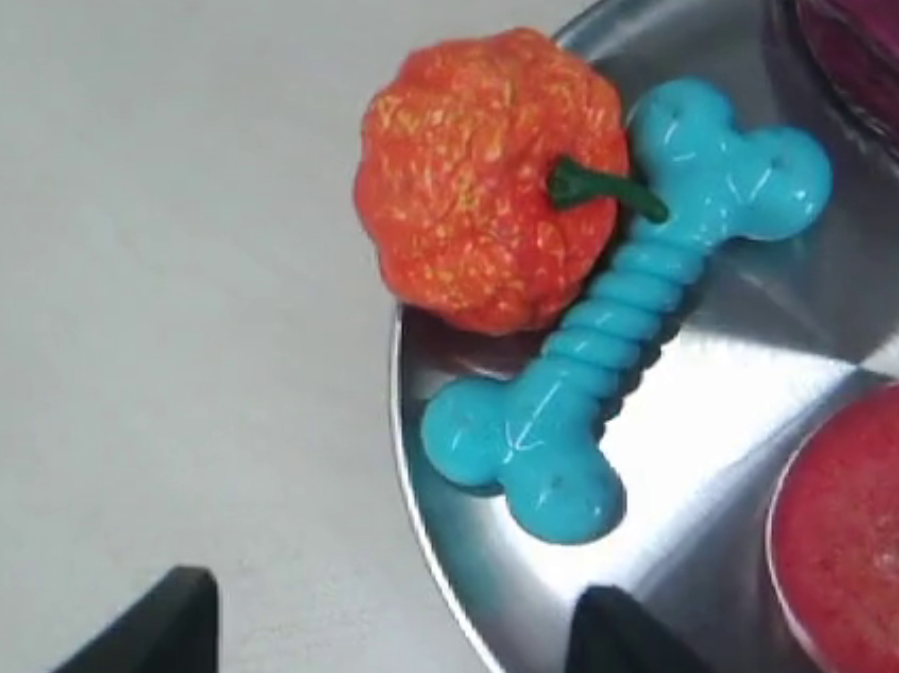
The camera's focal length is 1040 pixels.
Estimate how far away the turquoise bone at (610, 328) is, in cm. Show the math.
Actual span: about 11.4 cm
Edges: (502, 493), (742, 130)
Span in pixels = sqrt((742 - 502)^2 + (493 - 130)^2) = 435 px
Distance from the camera = focal length * actual span / span in pixels = 1040 * 11.4 / 435 = 27.3 cm
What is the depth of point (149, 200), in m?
0.36
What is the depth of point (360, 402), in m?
0.33
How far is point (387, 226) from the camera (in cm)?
25.7
